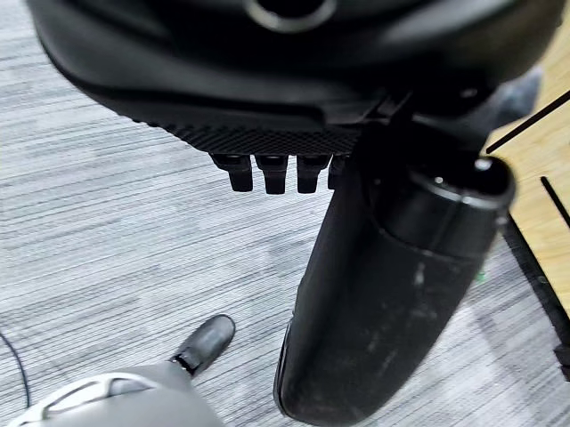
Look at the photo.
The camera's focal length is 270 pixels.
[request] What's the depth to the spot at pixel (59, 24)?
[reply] That's 4.4 centimeters.
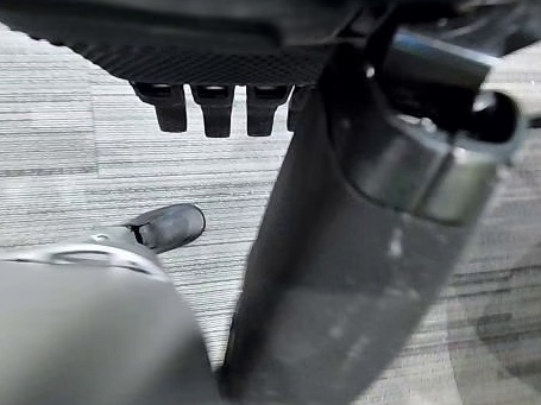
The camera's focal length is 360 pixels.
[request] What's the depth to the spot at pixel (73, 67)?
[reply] That's 53.7 centimeters.
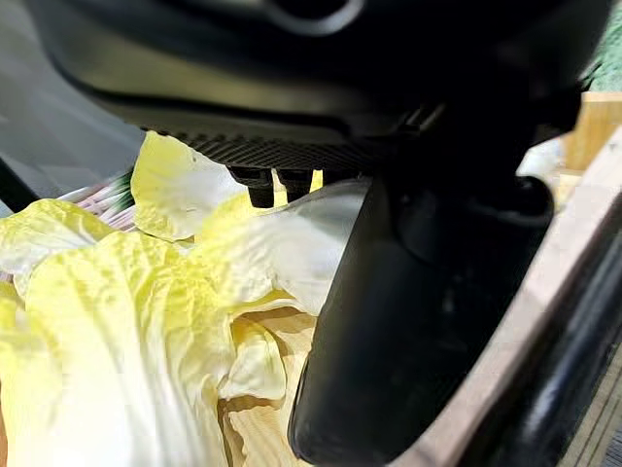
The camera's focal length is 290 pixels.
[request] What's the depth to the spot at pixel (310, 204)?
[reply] That's 11.0 centimeters.
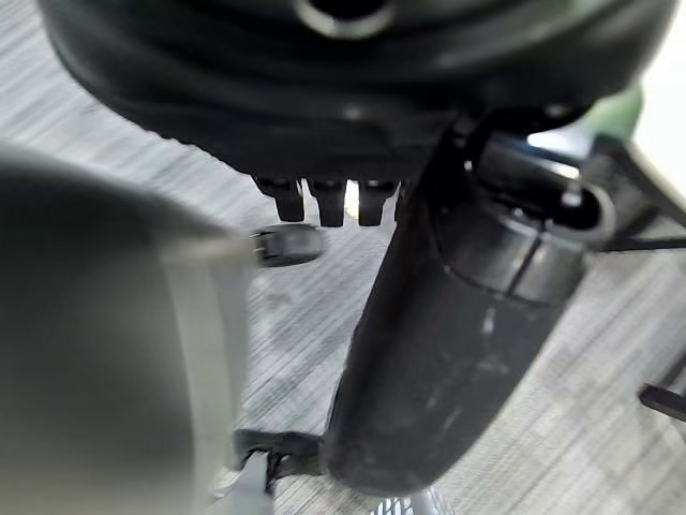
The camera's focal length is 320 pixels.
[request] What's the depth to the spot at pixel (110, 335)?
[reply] That's 8.8 centimeters.
